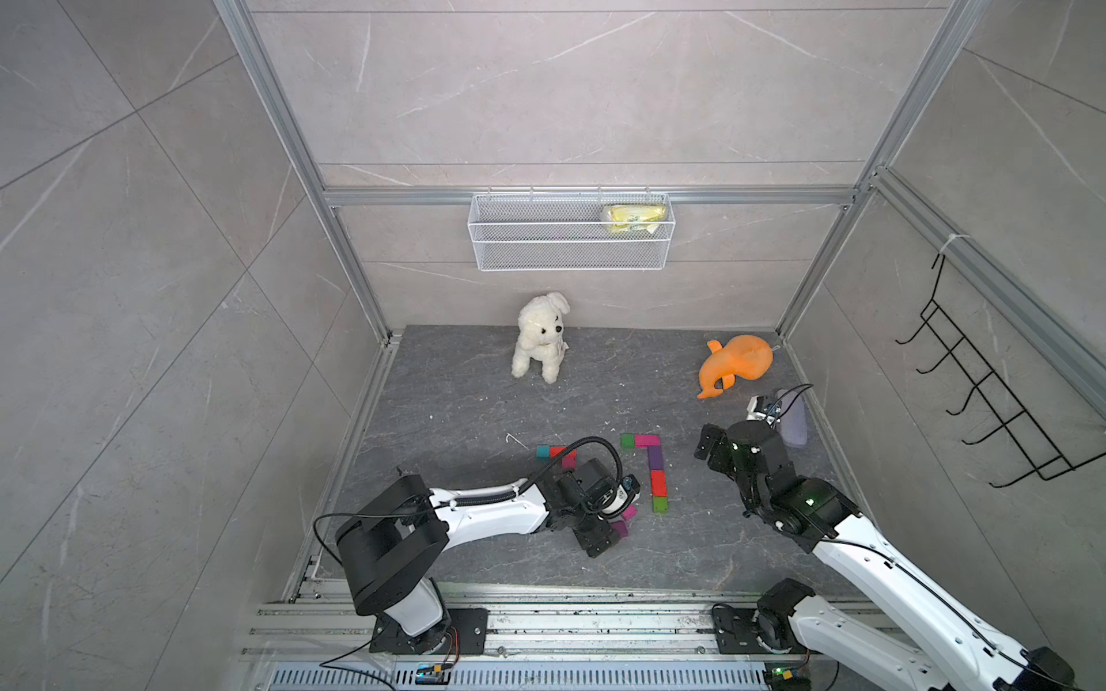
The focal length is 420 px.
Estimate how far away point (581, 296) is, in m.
1.165
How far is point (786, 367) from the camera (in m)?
1.159
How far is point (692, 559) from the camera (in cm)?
83.5
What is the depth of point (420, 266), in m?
1.100
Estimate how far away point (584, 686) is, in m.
0.706
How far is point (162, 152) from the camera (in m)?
0.590
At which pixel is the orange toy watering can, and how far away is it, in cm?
(746, 357), 108.2 cm
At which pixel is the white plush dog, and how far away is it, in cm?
(541, 329), 98.7 cm
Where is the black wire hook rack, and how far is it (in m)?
(1045, 459), 0.601 m
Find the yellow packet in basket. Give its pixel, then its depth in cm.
(624, 217), 86.8 cm
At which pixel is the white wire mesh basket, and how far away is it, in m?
(508, 222), 0.938 m
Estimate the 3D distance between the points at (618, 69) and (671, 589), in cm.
97.8
